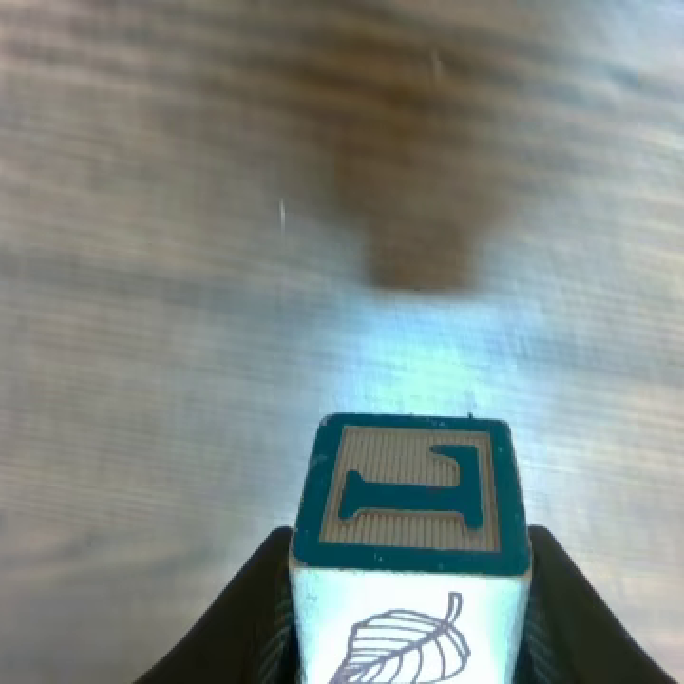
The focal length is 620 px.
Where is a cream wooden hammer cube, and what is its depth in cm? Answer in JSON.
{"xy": [409, 551], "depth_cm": 7.5}
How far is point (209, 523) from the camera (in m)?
0.176
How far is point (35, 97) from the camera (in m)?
0.116
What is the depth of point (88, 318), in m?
0.141
